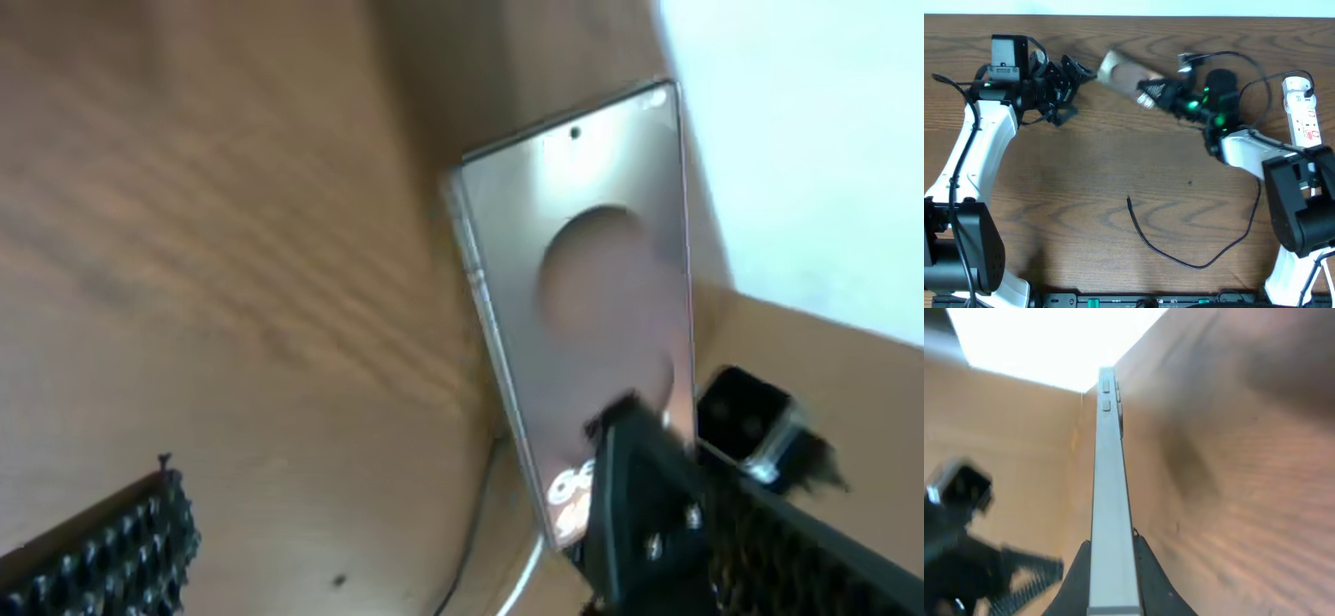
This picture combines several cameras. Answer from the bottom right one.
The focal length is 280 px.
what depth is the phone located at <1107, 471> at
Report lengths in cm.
~10.6 cm
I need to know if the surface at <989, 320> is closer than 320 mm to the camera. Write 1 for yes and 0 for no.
0
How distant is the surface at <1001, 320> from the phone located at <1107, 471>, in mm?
~569 mm
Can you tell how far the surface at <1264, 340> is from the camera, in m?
~0.245 m
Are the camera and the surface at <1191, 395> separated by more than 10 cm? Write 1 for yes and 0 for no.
1
